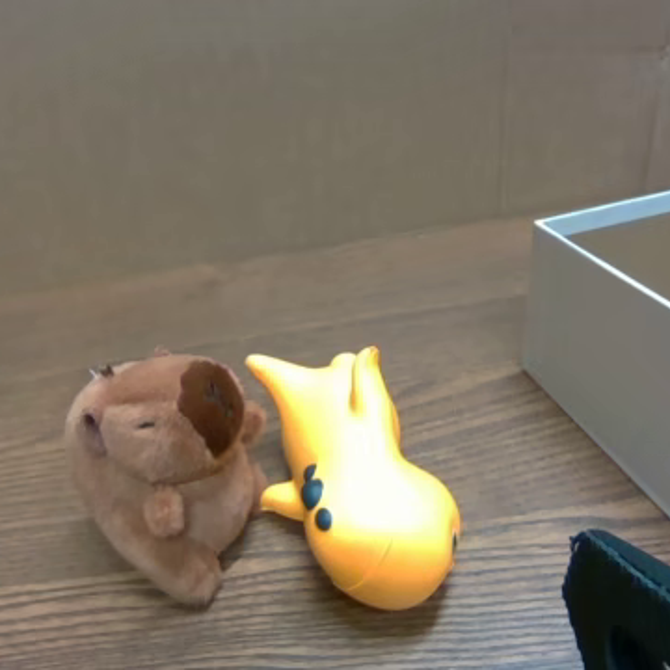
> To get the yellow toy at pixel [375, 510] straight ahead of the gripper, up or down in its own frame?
down
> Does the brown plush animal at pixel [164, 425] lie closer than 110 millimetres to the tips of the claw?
No
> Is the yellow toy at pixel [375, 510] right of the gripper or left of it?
right
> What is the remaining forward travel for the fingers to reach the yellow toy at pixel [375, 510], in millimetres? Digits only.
111
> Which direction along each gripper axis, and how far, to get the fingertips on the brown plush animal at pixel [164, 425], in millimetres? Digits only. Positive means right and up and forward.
-45, -68, 134
